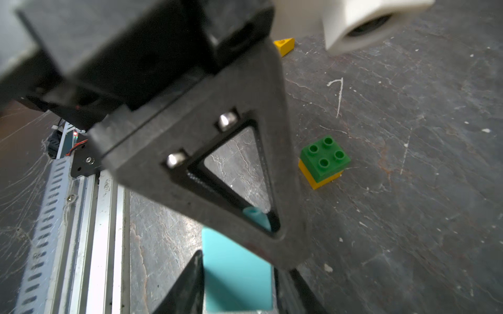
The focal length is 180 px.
1. If I tell someone to run a cable straight from the camera to one object, which needs more cable, the green brick near (325, 159) or the yellow brick near (285, 45)?
The yellow brick
2. Cutting away the image from the top down, is the green brick near (325, 159) gone before the yellow brick near (285, 45)?
No
3. To crop the green brick near (325, 159) out of the photo while keeping the yellow brick near (285, 45), which edge should you trim from: top or bottom?
Bottom
4. Would the green brick near (325, 159) lead if the yellow brick near (285, 45) and the green brick near (325, 159) got reeled in toward the camera together?
Yes
